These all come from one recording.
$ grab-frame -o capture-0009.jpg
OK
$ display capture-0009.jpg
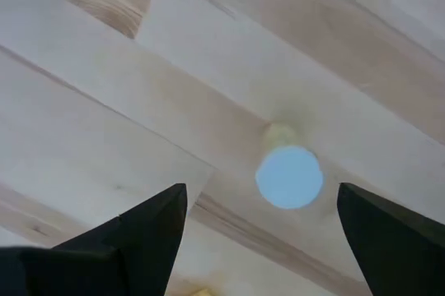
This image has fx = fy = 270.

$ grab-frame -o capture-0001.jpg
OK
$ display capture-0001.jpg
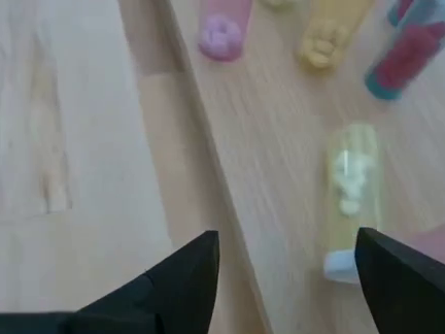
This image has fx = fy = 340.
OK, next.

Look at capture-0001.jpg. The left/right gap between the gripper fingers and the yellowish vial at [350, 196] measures 1.2in to the right.
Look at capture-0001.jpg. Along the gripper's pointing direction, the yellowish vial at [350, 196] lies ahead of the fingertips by 1.7in.
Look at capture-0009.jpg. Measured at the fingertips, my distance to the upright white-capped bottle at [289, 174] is 0.5in.
